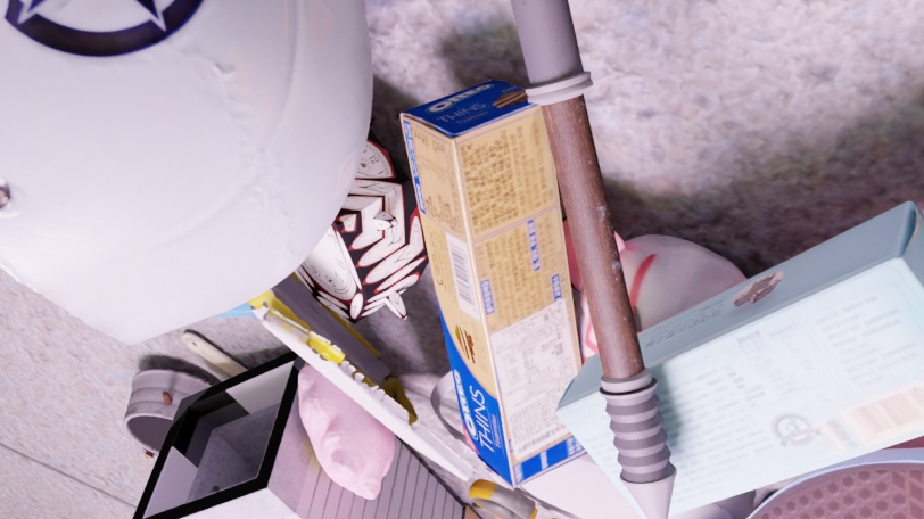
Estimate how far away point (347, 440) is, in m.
0.707
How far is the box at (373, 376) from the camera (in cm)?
66.1
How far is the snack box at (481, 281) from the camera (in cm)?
53.9
